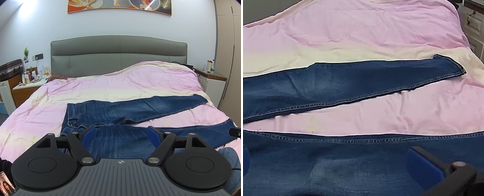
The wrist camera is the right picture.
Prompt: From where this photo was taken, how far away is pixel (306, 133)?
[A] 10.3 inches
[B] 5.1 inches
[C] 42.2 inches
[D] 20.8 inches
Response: [D] 20.8 inches

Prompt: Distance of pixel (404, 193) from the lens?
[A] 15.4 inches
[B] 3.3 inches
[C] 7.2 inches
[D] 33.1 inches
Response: [A] 15.4 inches

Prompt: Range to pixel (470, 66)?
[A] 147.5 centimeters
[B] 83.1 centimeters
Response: [B] 83.1 centimeters

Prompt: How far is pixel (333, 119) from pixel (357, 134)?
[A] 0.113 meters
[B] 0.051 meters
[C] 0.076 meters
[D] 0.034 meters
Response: [C] 0.076 meters

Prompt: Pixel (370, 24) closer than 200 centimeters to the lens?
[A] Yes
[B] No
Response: [A] Yes

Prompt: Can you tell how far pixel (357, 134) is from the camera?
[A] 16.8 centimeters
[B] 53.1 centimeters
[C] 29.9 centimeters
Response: [B] 53.1 centimeters

